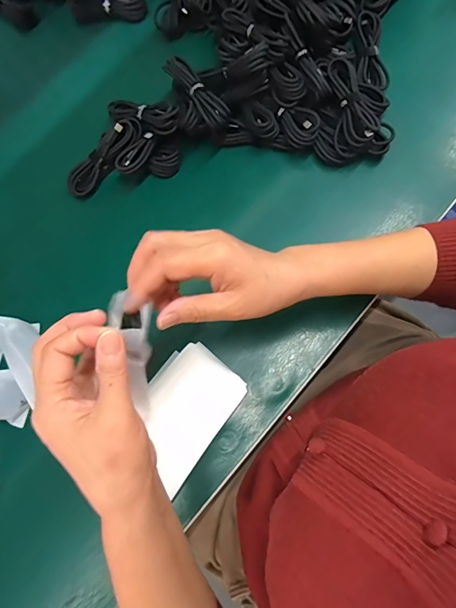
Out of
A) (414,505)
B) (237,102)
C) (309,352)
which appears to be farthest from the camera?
(237,102)

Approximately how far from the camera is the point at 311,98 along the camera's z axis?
17.05 inches

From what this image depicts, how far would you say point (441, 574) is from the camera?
173mm

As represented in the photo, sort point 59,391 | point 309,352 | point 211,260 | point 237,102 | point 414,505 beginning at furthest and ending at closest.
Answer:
point 237,102, point 309,352, point 211,260, point 59,391, point 414,505

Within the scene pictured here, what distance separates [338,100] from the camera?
432mm

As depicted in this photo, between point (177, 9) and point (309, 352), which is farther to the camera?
point (177, 9)

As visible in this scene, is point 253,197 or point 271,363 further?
point 253,197

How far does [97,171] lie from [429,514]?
46.5 centimetres

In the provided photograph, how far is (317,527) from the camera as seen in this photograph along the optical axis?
223 mm

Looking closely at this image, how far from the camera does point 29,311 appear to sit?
1.481ft

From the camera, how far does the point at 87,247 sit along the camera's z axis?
0.49m

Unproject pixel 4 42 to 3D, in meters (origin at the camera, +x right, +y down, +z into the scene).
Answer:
(-0.328, -0.384, 0.552)

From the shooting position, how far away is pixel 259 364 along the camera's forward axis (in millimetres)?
401

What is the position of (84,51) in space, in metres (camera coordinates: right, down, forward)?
(-0.208, -0.365, 0.543)

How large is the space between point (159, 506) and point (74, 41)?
623 millimetres

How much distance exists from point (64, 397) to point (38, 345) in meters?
0.04

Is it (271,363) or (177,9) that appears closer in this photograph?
(271,363)

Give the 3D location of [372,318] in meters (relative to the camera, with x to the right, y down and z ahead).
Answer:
(0.198, 0.020, 0.514)

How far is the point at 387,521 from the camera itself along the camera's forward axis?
0.20m

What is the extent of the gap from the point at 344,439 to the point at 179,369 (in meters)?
0.19

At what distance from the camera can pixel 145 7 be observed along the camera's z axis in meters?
0.54

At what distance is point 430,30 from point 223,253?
0.48 m

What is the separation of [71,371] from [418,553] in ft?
0.72
